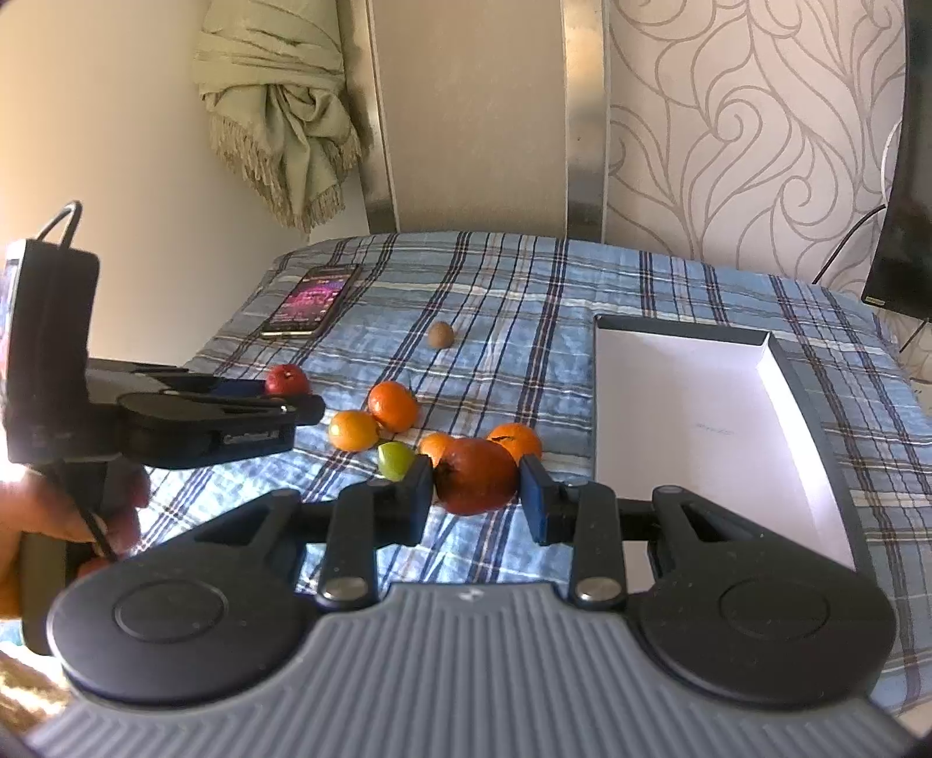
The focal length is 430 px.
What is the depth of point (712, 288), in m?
0.458
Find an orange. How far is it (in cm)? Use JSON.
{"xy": [393, 403], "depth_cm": 30.9}
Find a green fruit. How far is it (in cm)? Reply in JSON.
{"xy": [396, 456], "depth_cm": 27.6}
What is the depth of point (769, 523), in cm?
22.0
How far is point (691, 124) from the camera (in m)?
0.498
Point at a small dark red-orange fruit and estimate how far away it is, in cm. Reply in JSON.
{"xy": [473, 474], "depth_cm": 13.1}
